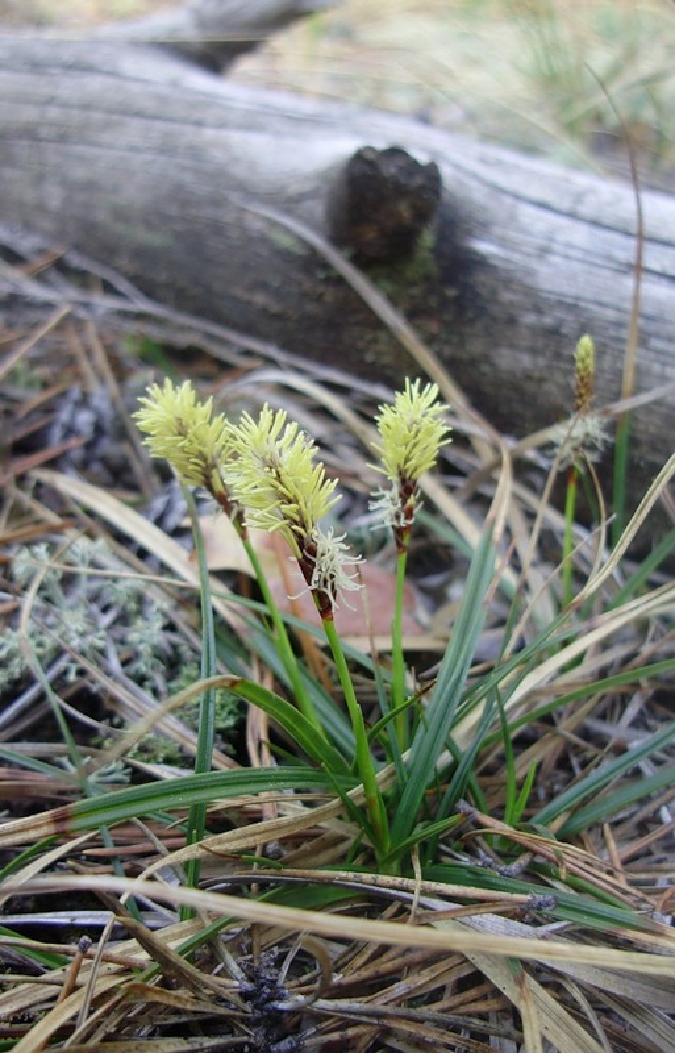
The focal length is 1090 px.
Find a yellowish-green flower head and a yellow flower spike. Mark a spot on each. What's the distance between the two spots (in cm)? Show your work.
Yellowish-green flower head: at (278, 475), depth ≈ 22.7 cm
Yellow flower spike: at (407, 453), depth ≈ 24.8 cm
Difference across the image ≈ 2.9 cm
Depth difference = 24.8 - 22.7 = 2.1 cm
Distance = √(difference across the image² + depth difference²) = √(2.9² + 2.1²) = 3.6 cm
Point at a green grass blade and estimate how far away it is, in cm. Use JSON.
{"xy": [446, 691], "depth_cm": 27.9}
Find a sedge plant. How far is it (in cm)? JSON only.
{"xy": [325, 562], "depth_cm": 23.7}
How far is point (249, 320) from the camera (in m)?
0.458
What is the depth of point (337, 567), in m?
0.238
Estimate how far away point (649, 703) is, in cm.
33.2
